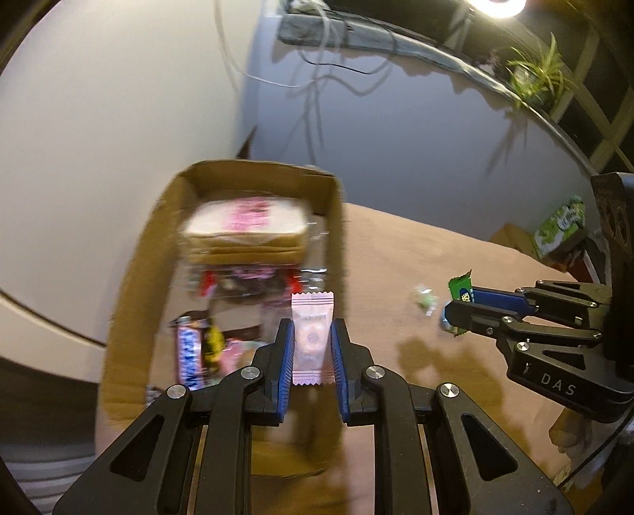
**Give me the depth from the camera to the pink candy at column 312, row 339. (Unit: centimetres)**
11.6cm

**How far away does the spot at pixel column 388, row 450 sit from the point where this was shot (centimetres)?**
4.4cm

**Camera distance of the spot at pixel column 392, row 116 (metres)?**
0.503m

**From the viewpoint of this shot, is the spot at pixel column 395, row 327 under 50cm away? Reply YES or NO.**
YES

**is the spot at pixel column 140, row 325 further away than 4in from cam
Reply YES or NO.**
YES

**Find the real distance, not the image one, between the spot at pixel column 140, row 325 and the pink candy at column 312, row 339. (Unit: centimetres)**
15.2cm

